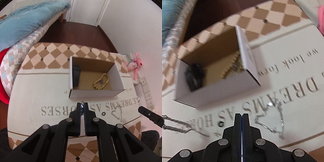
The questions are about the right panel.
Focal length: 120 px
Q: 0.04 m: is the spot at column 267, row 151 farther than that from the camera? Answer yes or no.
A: Yes
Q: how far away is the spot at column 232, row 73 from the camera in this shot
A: 0.293 m
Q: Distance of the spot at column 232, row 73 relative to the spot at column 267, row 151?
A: 0.239 m
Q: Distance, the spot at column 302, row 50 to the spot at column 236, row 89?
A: 0.164 m
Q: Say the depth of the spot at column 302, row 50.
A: 0.241 m
